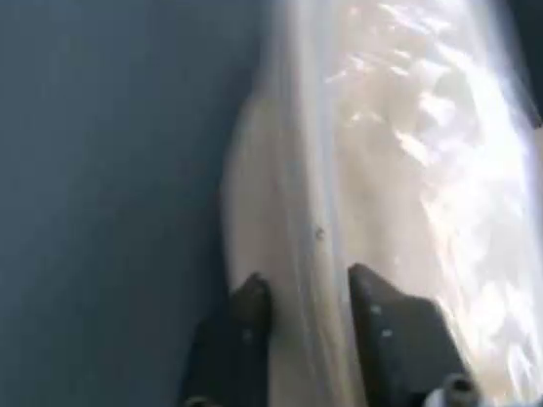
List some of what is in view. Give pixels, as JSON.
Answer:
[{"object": "bowl", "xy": [426, 154]}]

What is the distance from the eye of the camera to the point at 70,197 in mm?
140

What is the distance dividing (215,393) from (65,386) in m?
0.05

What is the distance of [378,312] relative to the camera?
0.362 ft

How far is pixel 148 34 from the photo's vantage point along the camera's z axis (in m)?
0.18

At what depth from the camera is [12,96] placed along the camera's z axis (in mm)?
137

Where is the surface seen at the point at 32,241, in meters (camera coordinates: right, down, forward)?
(-0.065, 0.008, 0.129)

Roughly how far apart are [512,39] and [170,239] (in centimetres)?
39.5

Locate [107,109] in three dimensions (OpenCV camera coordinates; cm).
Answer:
(-5.3, -2.2, 15.8)

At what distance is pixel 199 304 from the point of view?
0.16 metres

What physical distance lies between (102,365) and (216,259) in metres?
0.05

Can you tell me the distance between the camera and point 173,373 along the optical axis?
0.483ft

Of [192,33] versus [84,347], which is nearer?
[84,347]

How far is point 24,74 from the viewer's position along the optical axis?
5.58 inches

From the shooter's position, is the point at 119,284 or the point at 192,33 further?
the point at 192,33

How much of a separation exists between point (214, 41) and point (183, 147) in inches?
1.76

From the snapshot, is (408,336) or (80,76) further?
(80,76)

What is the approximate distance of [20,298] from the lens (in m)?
0.12
